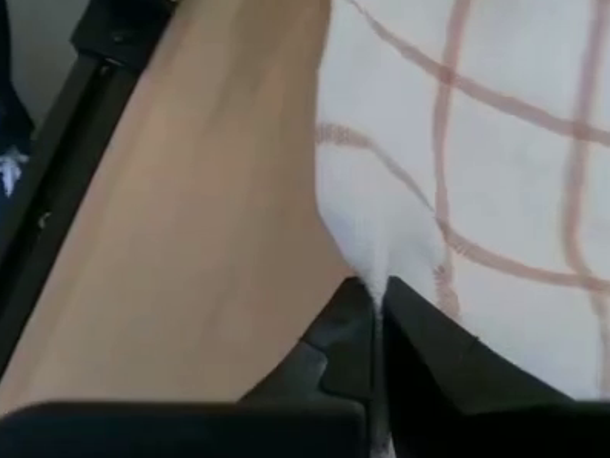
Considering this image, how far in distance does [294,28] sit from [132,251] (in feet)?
0.294

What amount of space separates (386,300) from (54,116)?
119 mm

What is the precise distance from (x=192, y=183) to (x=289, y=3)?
7.1 centimetres

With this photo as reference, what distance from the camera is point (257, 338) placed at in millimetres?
150

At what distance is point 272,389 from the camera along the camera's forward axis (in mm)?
61

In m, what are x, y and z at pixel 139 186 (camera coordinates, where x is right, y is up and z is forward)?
(-0.050, 0.013, 0.153)

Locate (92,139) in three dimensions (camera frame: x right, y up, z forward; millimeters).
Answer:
(-64, 27, 154)

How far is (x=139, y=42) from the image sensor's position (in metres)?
0.160

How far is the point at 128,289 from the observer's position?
0.147 metres

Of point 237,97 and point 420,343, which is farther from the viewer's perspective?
point 237,97

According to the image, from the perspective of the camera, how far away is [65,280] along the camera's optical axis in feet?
0.476

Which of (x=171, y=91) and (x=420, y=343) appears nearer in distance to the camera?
(x=420, y=343)

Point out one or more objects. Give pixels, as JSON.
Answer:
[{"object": "towel", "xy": [573, 146]}]

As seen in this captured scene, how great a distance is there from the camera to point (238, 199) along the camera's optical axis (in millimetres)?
156

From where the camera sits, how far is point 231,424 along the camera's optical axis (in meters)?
0.035

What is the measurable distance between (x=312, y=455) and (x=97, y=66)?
0.154 metres

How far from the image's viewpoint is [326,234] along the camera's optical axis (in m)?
0.158
